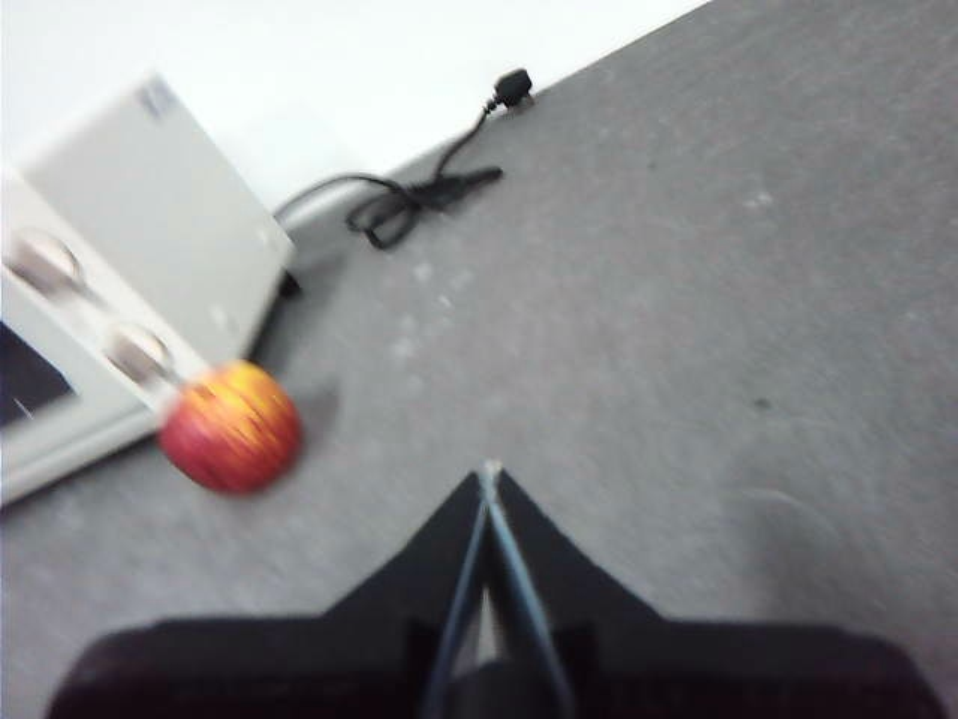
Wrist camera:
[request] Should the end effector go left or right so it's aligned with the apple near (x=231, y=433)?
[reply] left
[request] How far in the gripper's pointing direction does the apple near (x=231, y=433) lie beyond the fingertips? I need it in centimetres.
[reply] 22.1 centimetres
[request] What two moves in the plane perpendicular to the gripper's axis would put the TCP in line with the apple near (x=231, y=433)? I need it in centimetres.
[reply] 14.4 centimetres to the left / 10.4 centimetres down
